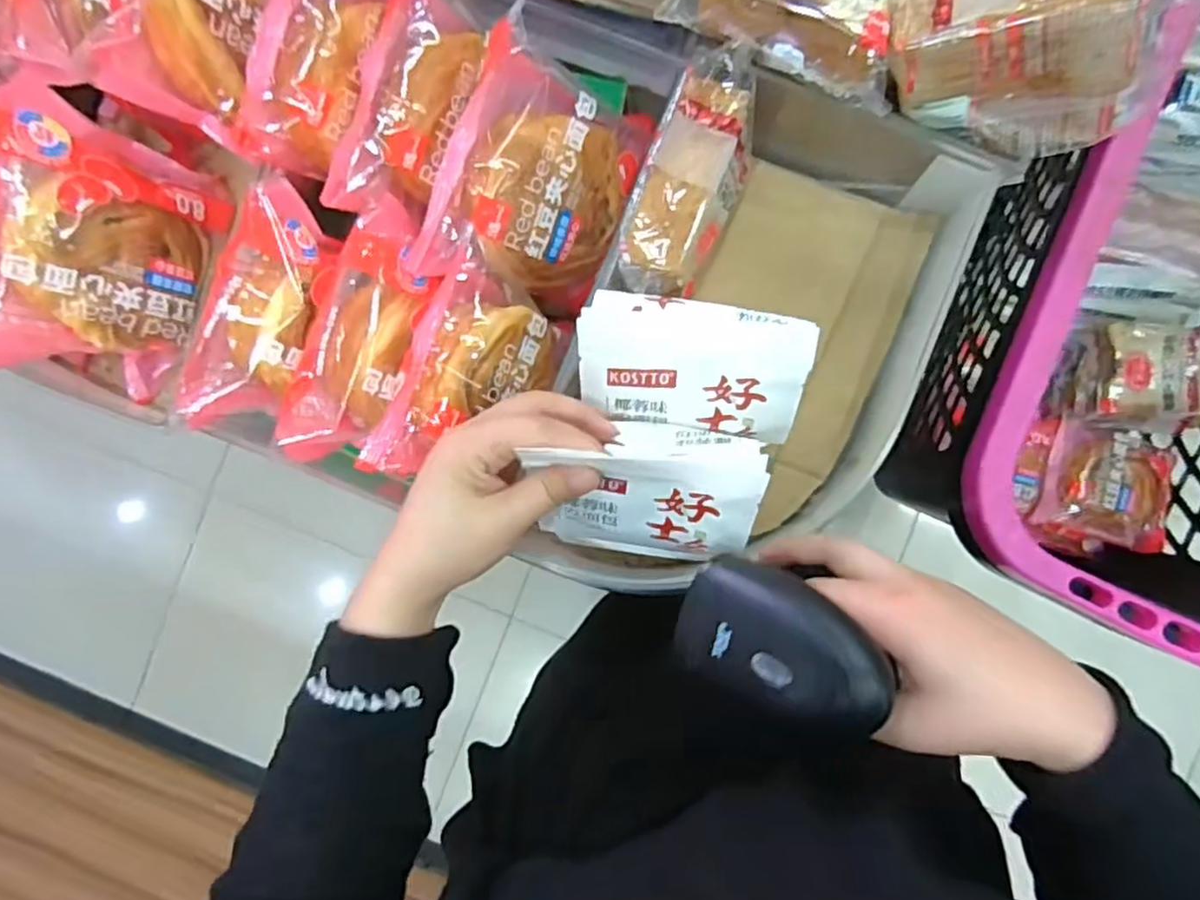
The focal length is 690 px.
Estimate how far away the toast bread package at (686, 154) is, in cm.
40.3
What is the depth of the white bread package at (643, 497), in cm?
34.8
